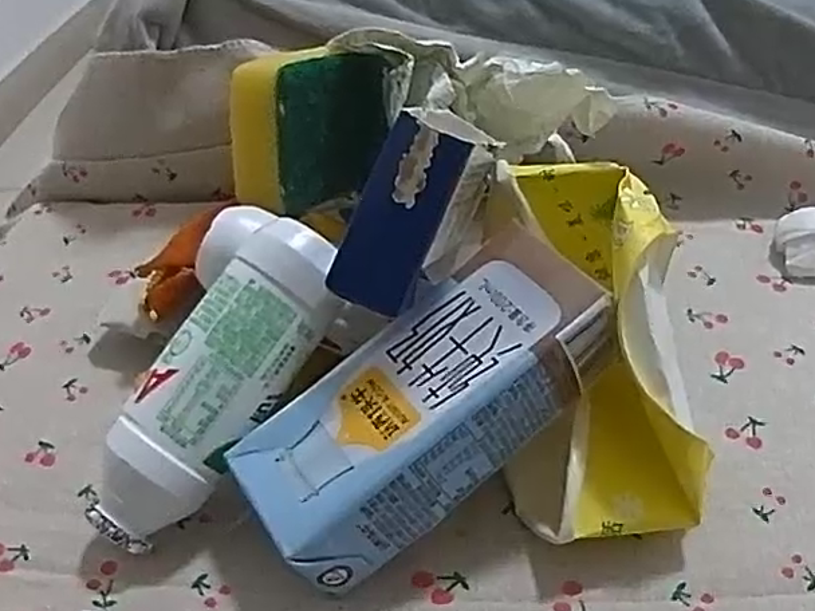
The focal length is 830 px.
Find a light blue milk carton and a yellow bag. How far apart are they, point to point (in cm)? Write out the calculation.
Light blue milk carton: at (491, 351), depth: about 23.7 cm
Yellow bag: at (625, 466), depth: about 24.9 cm
Difference across the image: about 5.3 cm
Depth difference = 24.9 - 23.7 = 1.2 cm
Distance = sqrt(difference across the image^2 + depth difference^2) = sqrt(5.3^2 + 1.2^2) = 5.4 cm
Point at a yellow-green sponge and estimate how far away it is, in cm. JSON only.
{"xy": [304, 115], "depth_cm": 29.2}
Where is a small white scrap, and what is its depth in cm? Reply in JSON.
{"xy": [811, 248], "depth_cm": 36.0}
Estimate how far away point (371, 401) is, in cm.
24.0
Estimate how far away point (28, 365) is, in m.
0.31
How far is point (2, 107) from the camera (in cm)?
113.6
